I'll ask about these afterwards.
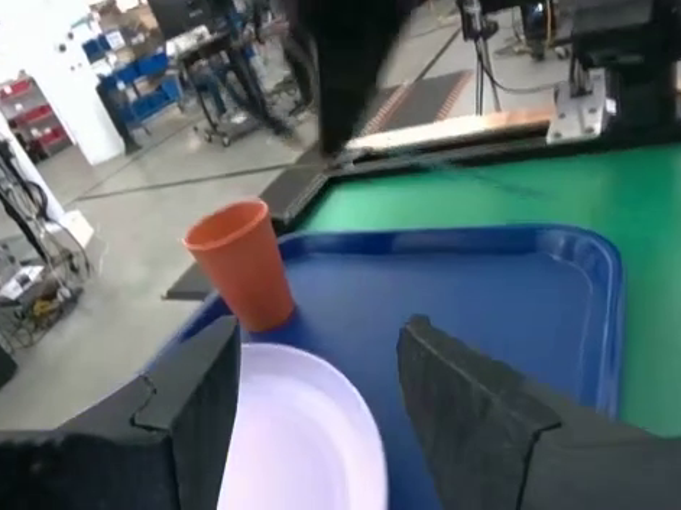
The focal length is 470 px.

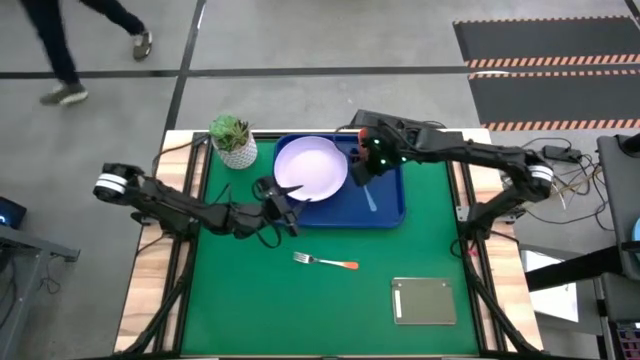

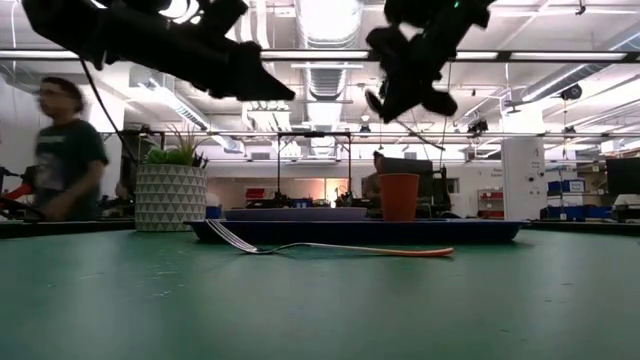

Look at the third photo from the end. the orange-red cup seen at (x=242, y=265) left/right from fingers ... left: 4 cm
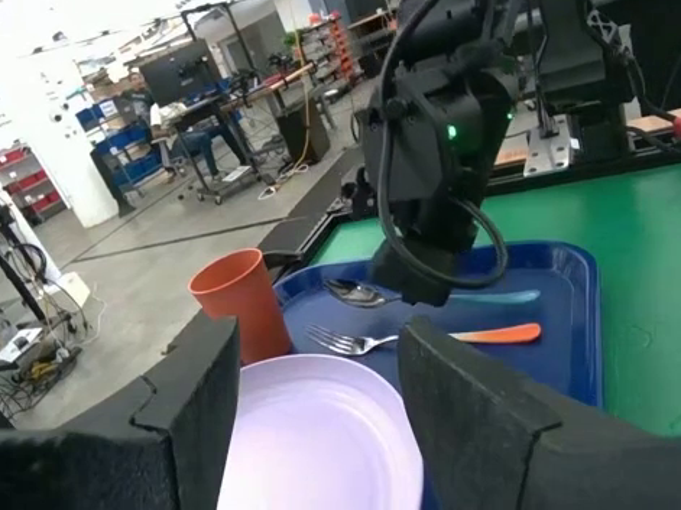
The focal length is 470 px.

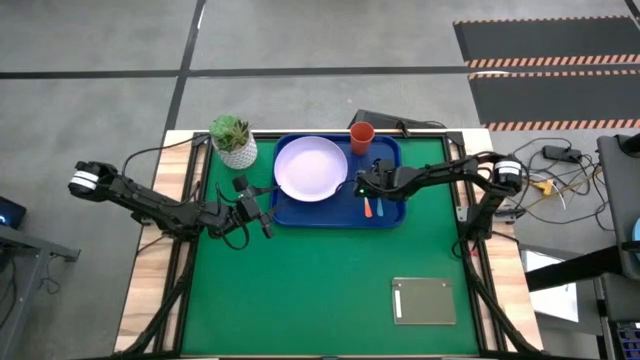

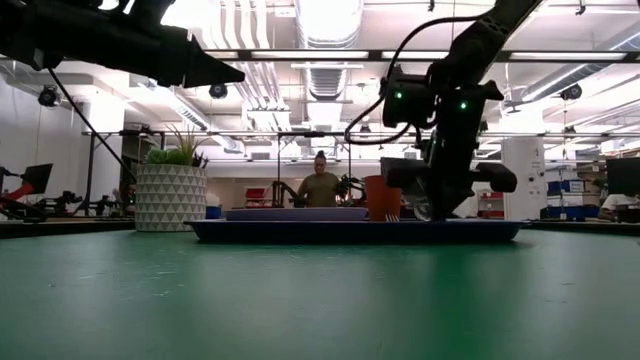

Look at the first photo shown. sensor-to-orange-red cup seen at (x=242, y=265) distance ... 41 cm
